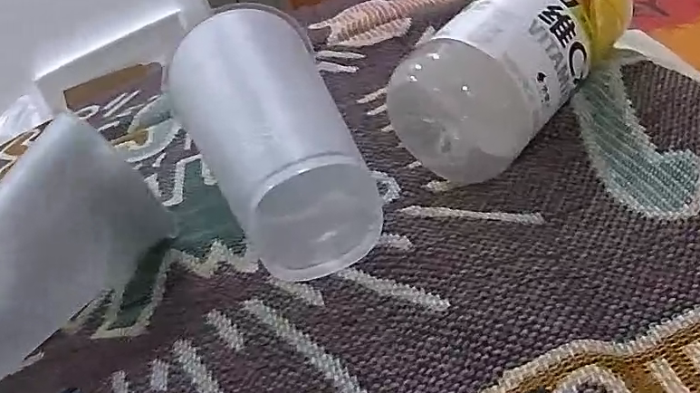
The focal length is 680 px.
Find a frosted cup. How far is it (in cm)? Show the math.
Location: (244, 83)
Edges: (214, 176), (337, 109)
Span in the image = √((337 - 214)² + (176 - 109)²) = 140 px
Physical span ≈ 5.8 cm
Distance = focal length · physical span / span in the image = 680 · 5.8 / 140 = 28.2 cm
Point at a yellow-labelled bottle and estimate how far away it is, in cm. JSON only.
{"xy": [481, 88], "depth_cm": 25.0}
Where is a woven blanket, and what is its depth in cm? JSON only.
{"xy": [666, 263], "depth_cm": 20.2}
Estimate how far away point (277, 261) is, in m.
0.26
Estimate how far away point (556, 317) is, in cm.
19.8
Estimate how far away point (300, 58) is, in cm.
31.1
